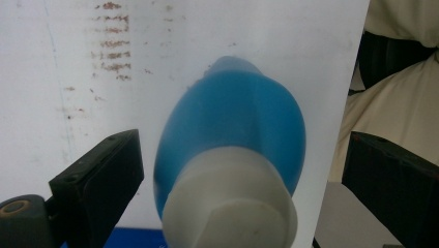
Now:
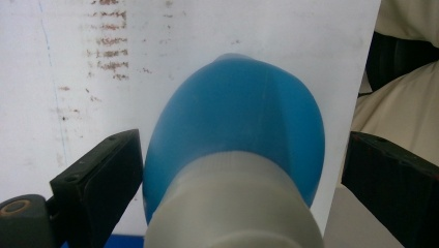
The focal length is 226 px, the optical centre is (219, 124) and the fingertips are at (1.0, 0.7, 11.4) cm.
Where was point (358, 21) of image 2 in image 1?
[348, 24]
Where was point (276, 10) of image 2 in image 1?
[271, 14]
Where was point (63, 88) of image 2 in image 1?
[69, 88]
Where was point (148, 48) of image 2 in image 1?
[150, 50]
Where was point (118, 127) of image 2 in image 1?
[121, 126]
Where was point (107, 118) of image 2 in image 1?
[111, 117]
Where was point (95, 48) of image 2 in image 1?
[99, 50]
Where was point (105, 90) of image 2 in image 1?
[108, 90]
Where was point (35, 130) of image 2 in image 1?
[42, 129]
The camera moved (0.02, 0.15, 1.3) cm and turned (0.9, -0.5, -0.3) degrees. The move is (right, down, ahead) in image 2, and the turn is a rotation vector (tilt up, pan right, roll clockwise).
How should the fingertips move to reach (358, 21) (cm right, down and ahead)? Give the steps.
Same point in image 1: (348, 24)
Lens distortion: small
With the camera's turn undone = (348, 24) rotated by (-0.9, 0.5, 0.3) degrees = (350, 28)
Shift in x = 350 - 358 = -8 px, too small to triangulate
Estimated depth: about 20.3 cm
Right of the camera: about 12.6 cm
Down from the camera: about -9.4 cm
From the fingertips = (right, down, depth) - fingertips = (12.6, -9.4, 20.3) - (1.0, 0.7, 11.4) = (11.6, -10.1, 8.9) cm
Is that point where the fingertips would close? no
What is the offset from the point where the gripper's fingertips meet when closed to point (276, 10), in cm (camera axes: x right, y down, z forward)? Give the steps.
Same point in image 1: (271, 14)
Lens distortion: small
With the camera's turn undone = (271, 14) rotated by (-0.9, 0.5, 0.3) degrees = (273, 18)
Shift in y = 18 - 10 = 8 px, too small to triangulate
Estimated depth: about 20.2 cm
Right of the camera: about 5.2 cm
Down from the camera: about -10.3 cm
From the fingertips = (right, down, depth) - fingertips = (5.2, -10.3, 20.2) - (1.0, 0.7, 11.4) = (4.2, -11.0, 8.8) cm
Is that point where the fingertips would close? no
